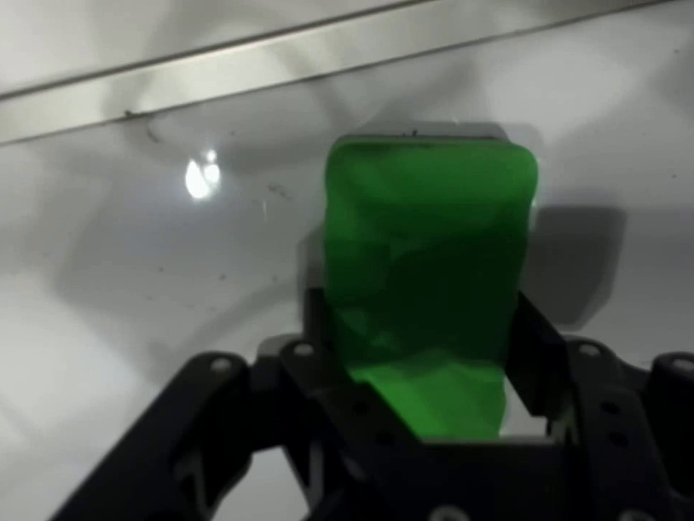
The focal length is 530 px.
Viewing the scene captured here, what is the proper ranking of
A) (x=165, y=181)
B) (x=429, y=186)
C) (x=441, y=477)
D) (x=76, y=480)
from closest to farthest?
(x=441, y=477), (x=429, y=186), (x=165, y=181), (x=76, y=480)

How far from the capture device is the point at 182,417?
3.84 inches

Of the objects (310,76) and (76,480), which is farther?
(76,480)

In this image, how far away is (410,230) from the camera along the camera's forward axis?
5.65 inches

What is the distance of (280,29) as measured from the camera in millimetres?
149

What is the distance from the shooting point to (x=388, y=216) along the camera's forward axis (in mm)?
143

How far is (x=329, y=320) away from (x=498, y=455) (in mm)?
62

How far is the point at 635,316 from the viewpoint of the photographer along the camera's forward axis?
0.17 metres

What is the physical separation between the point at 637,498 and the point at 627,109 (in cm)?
11.5

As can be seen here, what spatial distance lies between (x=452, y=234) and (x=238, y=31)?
0.08 metres

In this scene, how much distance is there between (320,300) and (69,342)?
94mm

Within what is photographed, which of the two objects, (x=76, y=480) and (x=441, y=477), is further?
(x=76, y=480)

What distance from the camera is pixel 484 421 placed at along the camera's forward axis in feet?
0.53

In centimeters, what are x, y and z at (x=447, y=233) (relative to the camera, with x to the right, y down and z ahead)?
(2.7, -0.7, 14.4)

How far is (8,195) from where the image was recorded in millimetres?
162

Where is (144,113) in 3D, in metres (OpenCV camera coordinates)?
(-0.060, -0.044, 0.155)

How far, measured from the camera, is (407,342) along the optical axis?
15.4 cm

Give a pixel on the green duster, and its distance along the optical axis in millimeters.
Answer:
(425, 202), 141 millimeters
